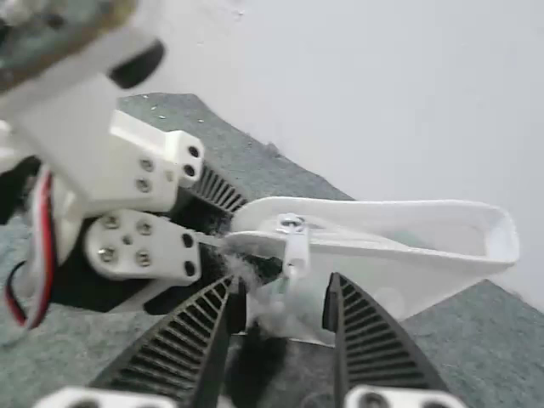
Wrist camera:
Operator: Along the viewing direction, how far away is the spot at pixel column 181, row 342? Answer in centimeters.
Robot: 9.9 centimeters
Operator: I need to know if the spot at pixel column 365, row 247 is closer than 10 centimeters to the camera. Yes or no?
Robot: no
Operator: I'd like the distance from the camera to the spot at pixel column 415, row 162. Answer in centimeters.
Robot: 50.2 centimeters
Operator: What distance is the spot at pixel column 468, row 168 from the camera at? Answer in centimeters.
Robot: 45.9 centimeters
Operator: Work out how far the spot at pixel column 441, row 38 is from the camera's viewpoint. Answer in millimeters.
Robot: 434 millimeters
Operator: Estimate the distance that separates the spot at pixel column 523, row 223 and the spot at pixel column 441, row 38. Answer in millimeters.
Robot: 229 millimeters
